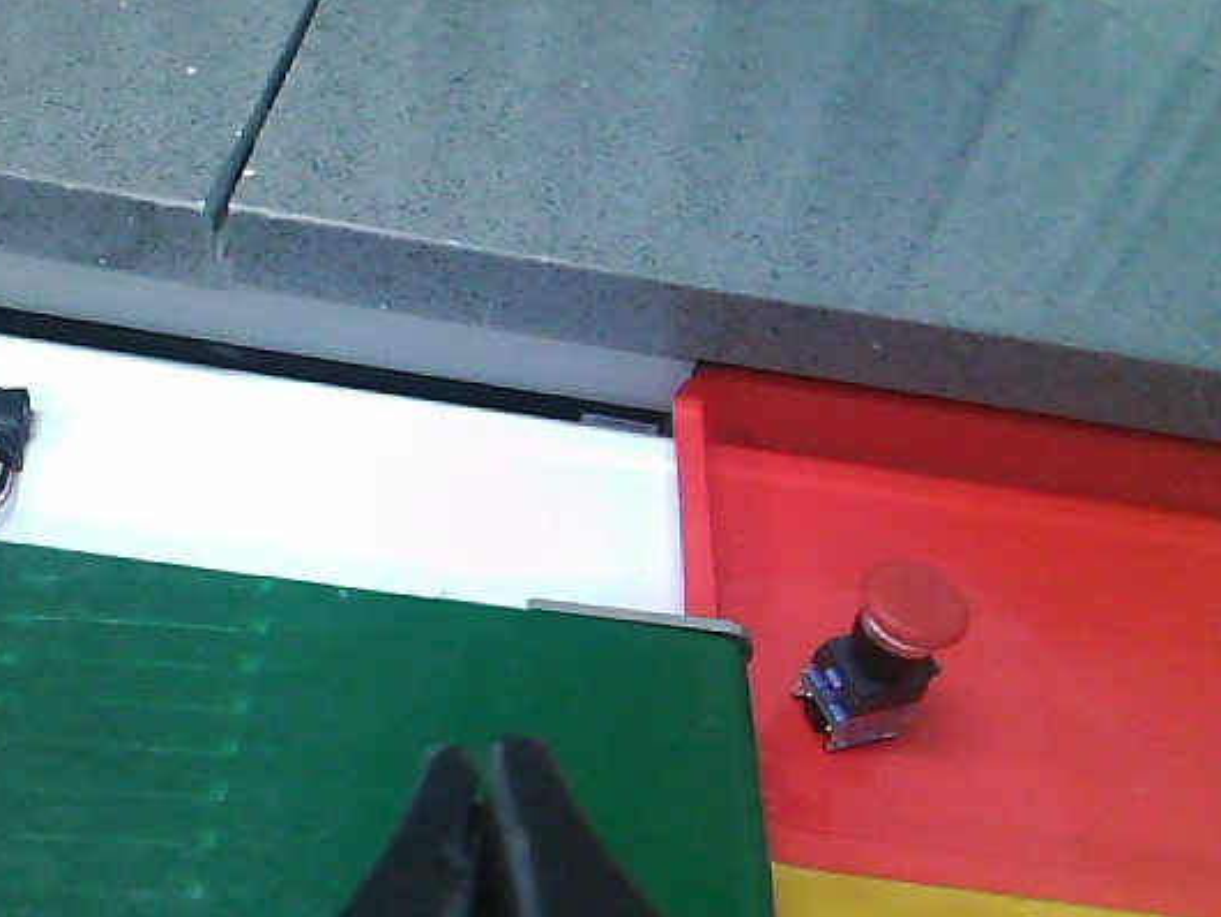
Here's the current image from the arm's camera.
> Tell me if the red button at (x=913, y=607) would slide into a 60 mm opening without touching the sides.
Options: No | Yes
Yes
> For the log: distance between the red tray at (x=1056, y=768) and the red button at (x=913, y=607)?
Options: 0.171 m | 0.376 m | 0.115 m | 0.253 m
0.115 m
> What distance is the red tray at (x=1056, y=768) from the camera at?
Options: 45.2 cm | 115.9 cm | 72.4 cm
45.2 cm
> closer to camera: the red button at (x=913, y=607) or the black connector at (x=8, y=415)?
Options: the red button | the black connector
the red button
